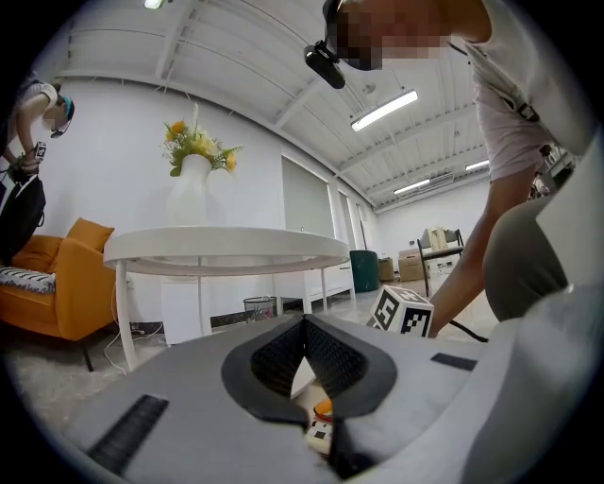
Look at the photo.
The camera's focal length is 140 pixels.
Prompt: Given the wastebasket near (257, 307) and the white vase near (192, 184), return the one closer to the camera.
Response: white vase

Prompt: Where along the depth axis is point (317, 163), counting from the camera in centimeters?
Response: 318

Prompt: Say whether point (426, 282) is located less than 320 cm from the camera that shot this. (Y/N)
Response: Y.

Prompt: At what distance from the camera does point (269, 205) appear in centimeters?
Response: 182

